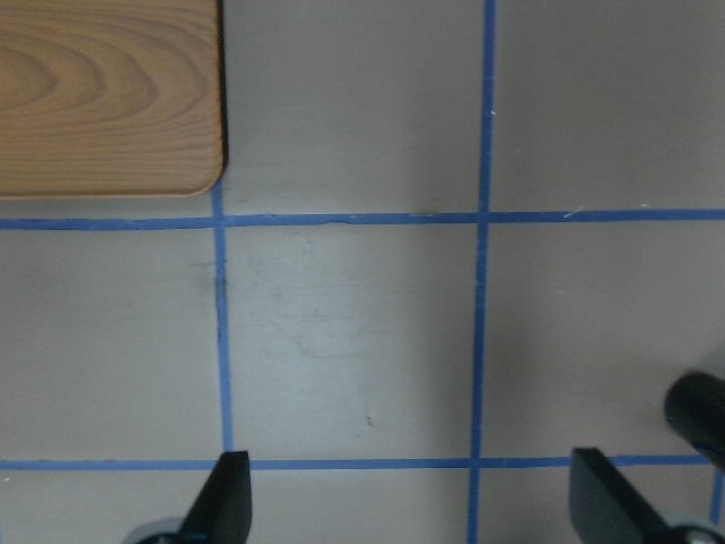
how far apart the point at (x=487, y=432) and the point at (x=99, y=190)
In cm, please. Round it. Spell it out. forty-three centimetres
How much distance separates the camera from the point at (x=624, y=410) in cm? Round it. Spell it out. fifty centimetres
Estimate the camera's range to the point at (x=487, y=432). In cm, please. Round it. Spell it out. fifty-one centimetres
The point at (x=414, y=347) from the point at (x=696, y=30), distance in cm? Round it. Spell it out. thirty-seven centimetres
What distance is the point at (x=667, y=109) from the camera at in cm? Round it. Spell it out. forty-six centimetres
